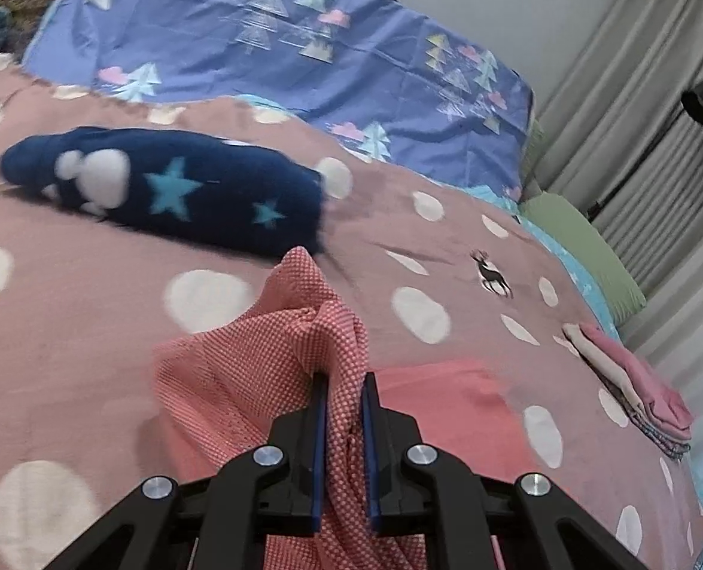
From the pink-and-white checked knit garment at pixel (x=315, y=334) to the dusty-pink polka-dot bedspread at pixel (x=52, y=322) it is 19 cm.
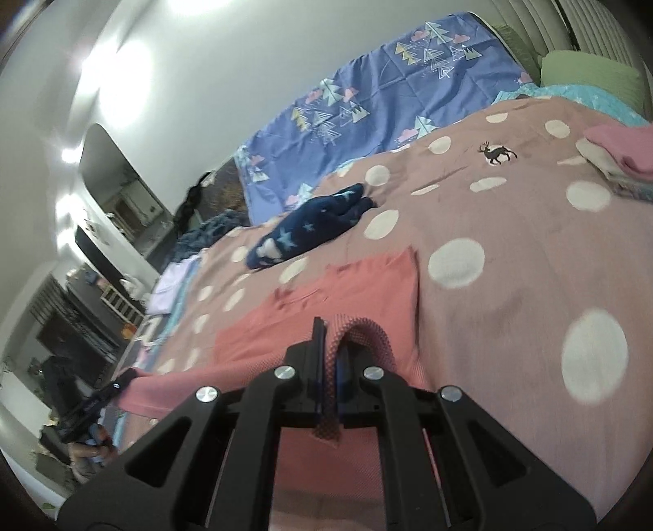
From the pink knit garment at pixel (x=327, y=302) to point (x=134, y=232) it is 447 cm.
